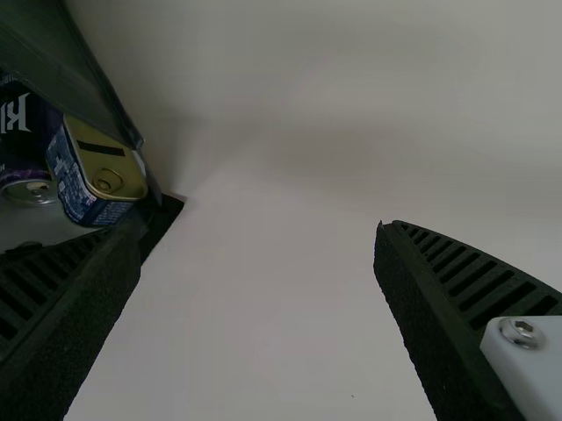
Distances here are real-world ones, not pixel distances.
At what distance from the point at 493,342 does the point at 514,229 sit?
217mm

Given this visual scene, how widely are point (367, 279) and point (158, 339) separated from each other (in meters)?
0.180

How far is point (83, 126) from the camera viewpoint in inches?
11.98

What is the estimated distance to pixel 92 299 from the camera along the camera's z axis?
0.084m

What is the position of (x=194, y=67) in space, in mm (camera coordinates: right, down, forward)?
(-89, -146, 349)

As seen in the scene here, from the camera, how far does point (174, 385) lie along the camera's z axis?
27.5 cm

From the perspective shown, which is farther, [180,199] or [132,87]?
[132,87]

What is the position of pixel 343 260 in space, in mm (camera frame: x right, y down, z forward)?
(47, 39, 264)

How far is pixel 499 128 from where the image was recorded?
0.257 metres

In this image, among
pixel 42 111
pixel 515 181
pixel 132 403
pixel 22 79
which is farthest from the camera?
pixel 42 111

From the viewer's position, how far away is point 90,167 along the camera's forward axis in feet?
0.935

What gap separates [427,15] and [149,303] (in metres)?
0.347

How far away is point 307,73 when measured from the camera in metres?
0.313

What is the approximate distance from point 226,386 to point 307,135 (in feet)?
0.699

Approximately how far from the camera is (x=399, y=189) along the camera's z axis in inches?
10.45

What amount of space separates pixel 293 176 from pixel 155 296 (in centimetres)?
15.8

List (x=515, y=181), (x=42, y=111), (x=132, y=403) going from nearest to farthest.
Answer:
(x=515, y=181) < (x=132, y=403) < (x=42, y=111)

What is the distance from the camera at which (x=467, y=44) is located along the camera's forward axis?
279mm

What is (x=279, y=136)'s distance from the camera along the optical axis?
11.98 inches

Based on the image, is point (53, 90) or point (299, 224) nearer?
point (53, 90)

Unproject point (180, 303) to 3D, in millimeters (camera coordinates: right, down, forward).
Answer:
(-85, 79, 291)

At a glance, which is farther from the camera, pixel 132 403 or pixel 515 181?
pixel 132 403

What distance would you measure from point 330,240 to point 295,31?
0.205m
